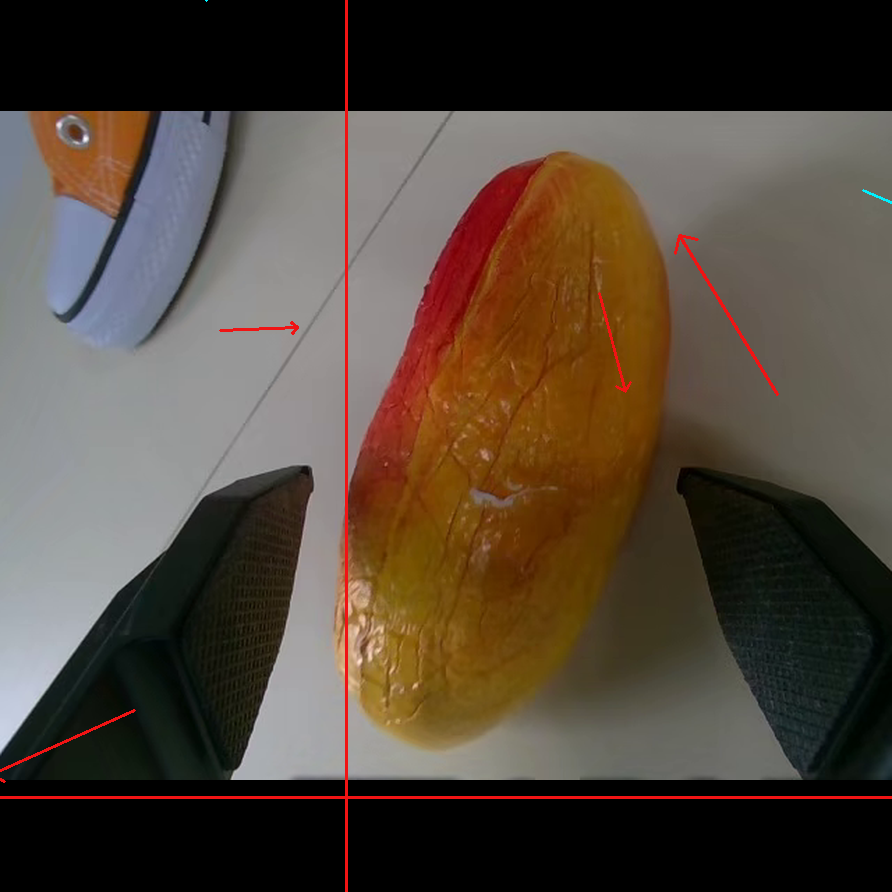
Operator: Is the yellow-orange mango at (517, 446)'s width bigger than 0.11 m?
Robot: No
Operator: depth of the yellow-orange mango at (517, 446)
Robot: Close to 0.080 m.
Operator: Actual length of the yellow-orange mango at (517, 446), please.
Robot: Maybe 0.099 m.
